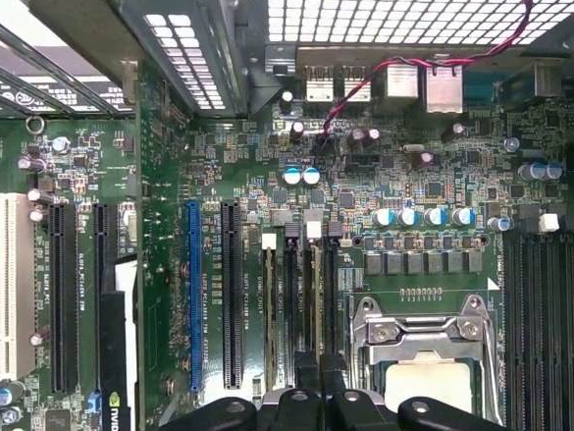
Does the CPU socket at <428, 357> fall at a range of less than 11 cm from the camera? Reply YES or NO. NO
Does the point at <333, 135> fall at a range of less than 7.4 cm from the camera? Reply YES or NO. NO
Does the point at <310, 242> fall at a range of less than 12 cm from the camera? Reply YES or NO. NO
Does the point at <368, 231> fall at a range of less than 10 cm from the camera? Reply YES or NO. NO
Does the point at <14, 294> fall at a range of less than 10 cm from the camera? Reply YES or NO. NO
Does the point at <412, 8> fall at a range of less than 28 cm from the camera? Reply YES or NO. YES
